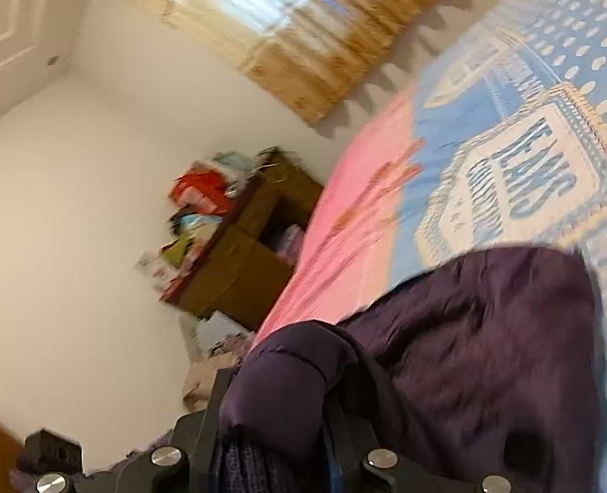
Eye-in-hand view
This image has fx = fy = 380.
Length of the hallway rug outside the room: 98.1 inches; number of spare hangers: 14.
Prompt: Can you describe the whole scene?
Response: This is a tilted view of a bedroom with pale walls and a patterned curtain over a window. A bed with a pink and blue printed cover fills the right side, with a dark purple piece of fabric in front held near the black gripper. In the background, a brown wooden piece of furniture is piled with colorful items.

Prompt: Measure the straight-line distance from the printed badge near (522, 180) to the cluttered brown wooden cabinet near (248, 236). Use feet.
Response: 5.5

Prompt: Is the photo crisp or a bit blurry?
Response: A bit blurry

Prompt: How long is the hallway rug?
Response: 98.1 inches

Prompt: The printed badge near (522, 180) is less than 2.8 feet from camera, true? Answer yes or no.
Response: yes

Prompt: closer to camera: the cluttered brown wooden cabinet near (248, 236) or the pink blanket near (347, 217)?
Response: pink blanket

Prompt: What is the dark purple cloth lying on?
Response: A bed with a patterned cover

